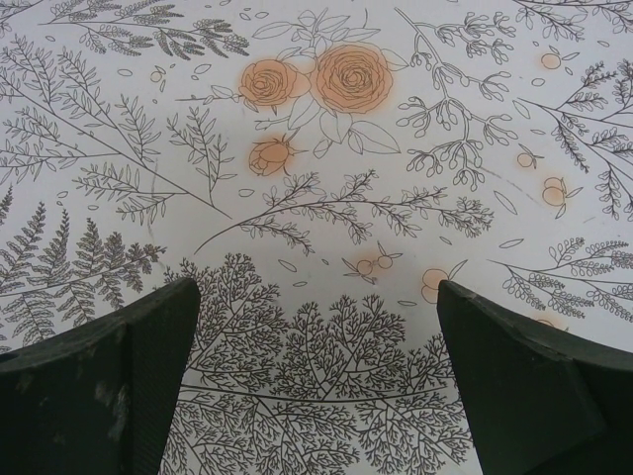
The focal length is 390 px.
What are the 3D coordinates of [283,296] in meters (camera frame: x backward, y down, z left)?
(-0.167, 0.025, 0.013)

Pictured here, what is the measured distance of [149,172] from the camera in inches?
7.21

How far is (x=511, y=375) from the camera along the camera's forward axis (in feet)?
0.289

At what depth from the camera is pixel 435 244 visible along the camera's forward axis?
0.169 meters

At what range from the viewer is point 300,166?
0.180 m

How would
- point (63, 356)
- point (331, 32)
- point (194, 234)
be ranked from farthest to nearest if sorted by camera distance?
point (331, 32) → point (194, 234) → point (63, 356)

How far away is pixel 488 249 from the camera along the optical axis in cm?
16.8

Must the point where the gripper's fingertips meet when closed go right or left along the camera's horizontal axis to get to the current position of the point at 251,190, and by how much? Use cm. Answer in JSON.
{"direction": "left", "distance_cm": 2.9}

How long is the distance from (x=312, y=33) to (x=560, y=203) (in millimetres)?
145

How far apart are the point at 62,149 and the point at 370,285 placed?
162 mm

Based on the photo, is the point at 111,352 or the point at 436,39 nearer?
the point at 111,352

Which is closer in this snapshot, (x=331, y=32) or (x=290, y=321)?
(x=290, y=321)

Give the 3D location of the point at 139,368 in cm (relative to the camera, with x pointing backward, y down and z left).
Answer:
(-10.3, 3.5, 4.6)

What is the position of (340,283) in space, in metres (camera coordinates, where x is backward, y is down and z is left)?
(-0.167, 0.019, -0.012)

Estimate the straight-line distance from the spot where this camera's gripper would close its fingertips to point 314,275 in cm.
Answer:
1.9

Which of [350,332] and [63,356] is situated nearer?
[63,356]

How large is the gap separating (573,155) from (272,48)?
0.502ft

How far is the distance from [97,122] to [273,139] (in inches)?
3.51

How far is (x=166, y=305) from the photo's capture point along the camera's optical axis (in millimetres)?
121

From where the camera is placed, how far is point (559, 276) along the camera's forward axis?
0.538 ft

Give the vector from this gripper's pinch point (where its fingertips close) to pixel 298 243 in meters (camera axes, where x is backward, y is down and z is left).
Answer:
(-0.023, -0.016, 0.008)

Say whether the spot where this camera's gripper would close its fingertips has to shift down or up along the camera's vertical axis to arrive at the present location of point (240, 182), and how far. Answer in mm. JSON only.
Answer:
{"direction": "up", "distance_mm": 45}

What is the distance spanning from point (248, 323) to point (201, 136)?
3.62 inches

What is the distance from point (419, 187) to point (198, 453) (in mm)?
146

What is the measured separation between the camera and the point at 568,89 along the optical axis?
0.603 feet

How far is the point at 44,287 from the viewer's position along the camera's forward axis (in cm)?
17.3

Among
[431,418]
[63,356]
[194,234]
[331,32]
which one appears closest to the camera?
[63,356]
